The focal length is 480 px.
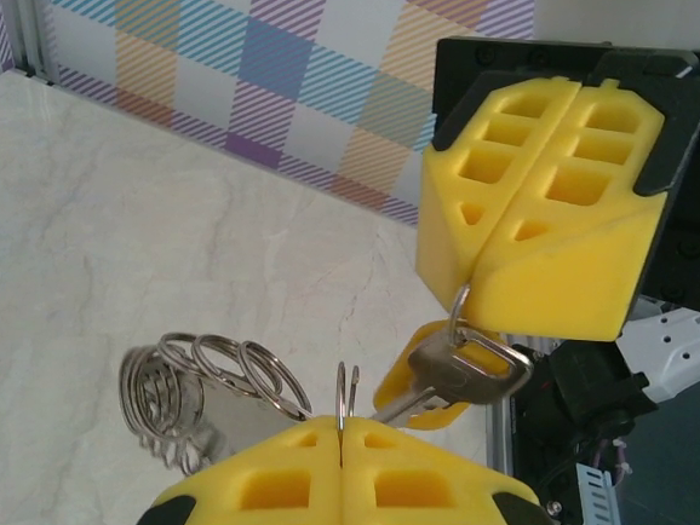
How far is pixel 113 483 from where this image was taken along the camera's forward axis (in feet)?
1.197

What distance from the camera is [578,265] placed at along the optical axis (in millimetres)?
88

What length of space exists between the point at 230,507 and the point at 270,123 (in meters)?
0.683

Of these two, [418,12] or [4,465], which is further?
[418,12]

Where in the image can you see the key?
(465, 373)

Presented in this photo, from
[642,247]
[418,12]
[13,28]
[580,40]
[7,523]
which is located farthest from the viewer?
[13,28]

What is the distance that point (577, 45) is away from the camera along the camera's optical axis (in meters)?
0.131

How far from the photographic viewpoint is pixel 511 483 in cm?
6.6

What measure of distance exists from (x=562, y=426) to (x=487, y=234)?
464 millimetres

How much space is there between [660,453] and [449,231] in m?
0.636

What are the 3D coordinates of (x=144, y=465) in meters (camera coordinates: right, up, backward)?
(-0.167, -0.165, -0.380)

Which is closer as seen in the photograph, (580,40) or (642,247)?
(642,247)

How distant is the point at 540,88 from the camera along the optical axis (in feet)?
0.379

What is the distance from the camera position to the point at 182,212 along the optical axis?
56.5cm

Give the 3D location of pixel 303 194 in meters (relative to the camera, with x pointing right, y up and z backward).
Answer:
(-0.065, 0.095, -0.659)

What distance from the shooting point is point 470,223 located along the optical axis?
0.319 ft

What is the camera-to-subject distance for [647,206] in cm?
8.7

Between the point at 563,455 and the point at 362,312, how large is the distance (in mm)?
260
